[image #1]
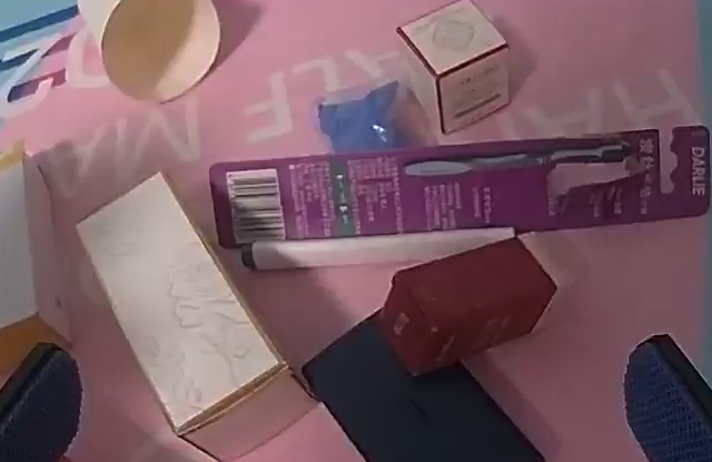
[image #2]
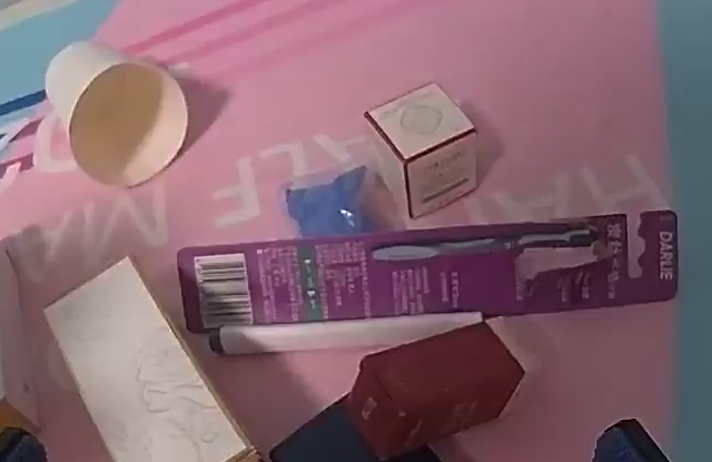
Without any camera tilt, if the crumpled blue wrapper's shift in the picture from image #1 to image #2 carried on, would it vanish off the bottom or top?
bottom
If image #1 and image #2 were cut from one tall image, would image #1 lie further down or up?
down
